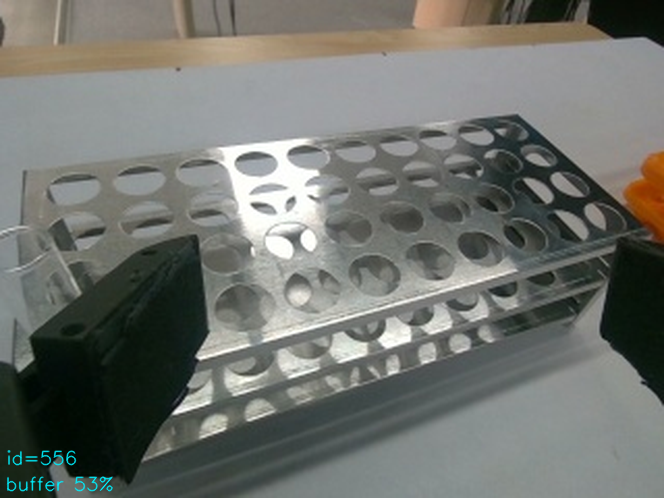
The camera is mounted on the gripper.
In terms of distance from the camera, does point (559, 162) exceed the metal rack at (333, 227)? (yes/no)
yes
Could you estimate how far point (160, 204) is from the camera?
Close to 17.4 cm.
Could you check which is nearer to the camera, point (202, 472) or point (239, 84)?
I'd say point (202, 472).
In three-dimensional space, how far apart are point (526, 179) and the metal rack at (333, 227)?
About 10.2 cm.
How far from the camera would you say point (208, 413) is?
It's 15.8 cm away.
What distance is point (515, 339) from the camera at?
The depth is 23.5 cm.
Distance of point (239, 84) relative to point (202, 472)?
Close to 30.7 cm.
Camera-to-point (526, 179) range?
21.0 cm or so.
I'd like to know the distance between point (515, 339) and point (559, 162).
Approximately 9.4 cm.
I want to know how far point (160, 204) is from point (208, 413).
They're about 7.9 cm apart.
